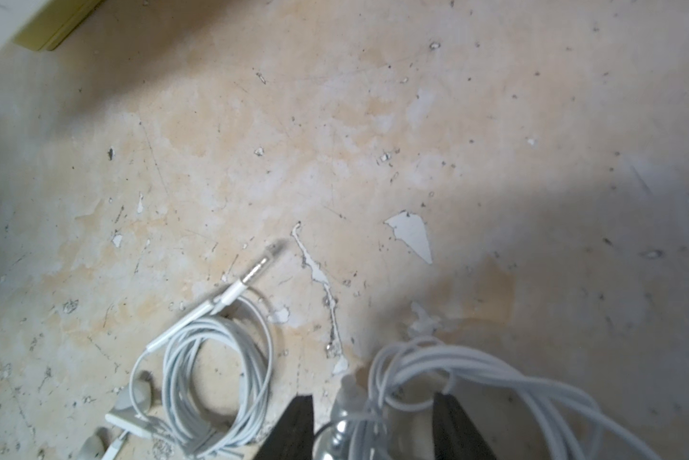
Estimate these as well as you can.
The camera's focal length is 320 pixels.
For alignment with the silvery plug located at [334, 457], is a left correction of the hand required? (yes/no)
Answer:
yes
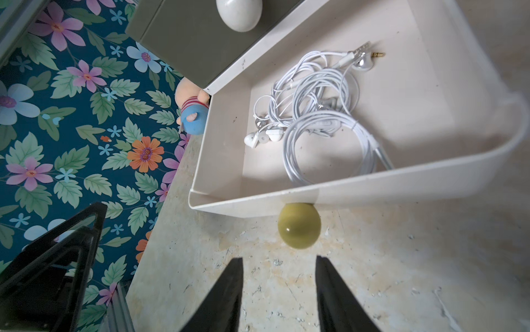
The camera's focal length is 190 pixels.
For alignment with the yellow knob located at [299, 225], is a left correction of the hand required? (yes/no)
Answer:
no
